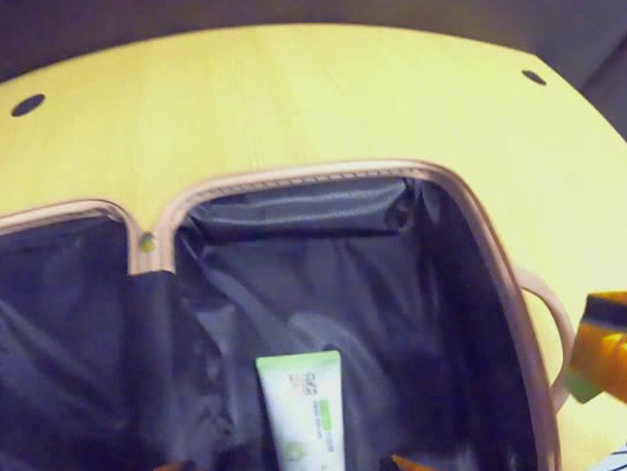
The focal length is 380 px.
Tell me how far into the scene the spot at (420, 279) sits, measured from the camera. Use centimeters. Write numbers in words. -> Twenty-eight centimetres.
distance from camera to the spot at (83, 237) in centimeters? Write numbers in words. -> Twenty-five centimetres.
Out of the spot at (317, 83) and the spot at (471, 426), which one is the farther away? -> The spot at (317, 83).
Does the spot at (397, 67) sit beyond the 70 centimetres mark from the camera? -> No.
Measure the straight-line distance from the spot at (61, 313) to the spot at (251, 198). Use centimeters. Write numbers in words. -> Seventeen centimetres.
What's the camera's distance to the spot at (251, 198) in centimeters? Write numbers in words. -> Twenty-five centimetres.
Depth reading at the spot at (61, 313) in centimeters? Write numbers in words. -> Twenty-two centimetres.
